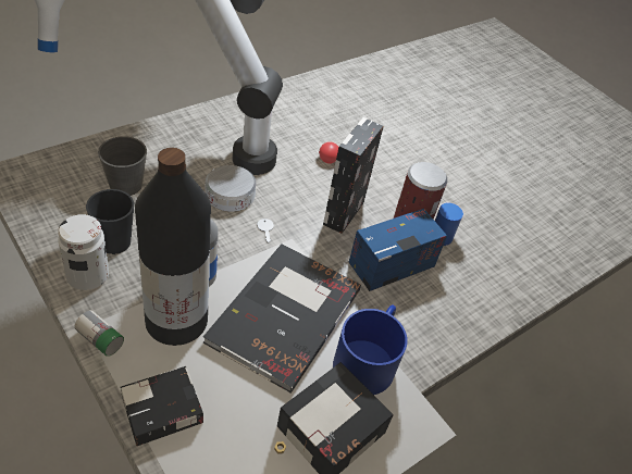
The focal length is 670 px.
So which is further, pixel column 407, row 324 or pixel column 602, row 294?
pixel column 602, row 294

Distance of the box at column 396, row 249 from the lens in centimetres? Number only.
100.8

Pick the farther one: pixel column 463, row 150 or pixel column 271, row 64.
pixel column 271, row 64

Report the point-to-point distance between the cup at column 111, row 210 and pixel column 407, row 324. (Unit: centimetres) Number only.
48.3

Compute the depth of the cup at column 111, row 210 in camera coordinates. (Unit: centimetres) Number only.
102.9

